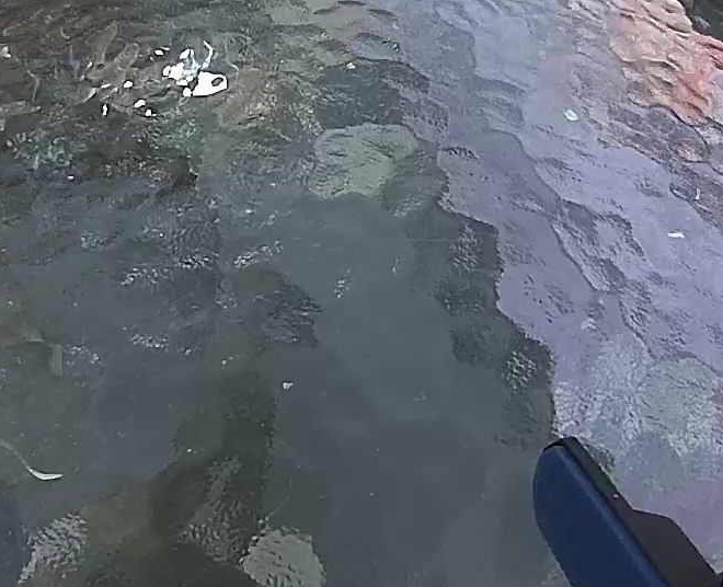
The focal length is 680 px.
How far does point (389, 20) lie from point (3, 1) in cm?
13.5

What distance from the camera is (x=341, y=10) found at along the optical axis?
0.675 ft

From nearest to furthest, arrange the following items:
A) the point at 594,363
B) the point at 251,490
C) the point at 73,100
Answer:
the point at 251,490
the point at 594,363
the point at 73,100

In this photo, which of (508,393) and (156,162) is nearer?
(508,393)

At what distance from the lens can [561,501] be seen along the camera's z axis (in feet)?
0.342

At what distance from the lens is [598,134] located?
186 mm

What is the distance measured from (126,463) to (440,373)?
0.065 meters

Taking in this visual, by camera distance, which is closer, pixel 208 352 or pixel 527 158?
pixel 208 352

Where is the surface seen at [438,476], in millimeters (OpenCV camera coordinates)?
(16, 35, 127)

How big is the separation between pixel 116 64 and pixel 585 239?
0.140 m

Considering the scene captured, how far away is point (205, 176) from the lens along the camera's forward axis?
16.0 centimetres

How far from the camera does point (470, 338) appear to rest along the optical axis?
0.473ft

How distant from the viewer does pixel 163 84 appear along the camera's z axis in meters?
0.177

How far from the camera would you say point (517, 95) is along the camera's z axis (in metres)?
0.191

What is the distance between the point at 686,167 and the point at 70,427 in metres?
0.179

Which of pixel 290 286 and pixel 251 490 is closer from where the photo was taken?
pixel 251 490

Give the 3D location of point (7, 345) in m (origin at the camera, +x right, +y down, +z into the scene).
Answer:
(-0.075, 0.012, 0.129)

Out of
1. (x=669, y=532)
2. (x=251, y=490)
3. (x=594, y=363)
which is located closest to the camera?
(x=669, y=532)

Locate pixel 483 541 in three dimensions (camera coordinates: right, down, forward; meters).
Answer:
(0.024, 0.047, 0.121)

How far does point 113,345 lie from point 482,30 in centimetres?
15.4

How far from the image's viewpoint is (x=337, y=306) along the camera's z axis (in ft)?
0.475

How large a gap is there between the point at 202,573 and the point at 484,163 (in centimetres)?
12.1

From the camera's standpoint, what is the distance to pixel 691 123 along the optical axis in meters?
0.197
